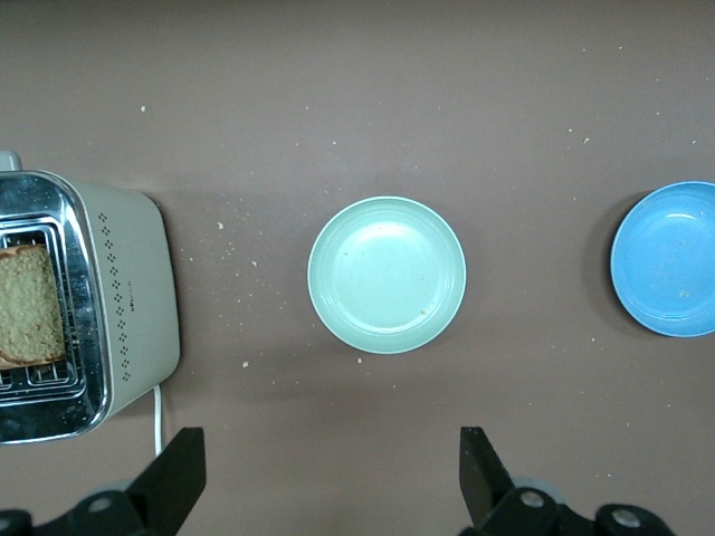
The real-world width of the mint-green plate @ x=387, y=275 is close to 199 millimeters.
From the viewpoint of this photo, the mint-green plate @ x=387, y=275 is 560 millimeters away.
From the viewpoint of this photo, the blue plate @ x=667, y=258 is 557 millimeters away.
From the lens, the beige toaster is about 428 millimeters away.
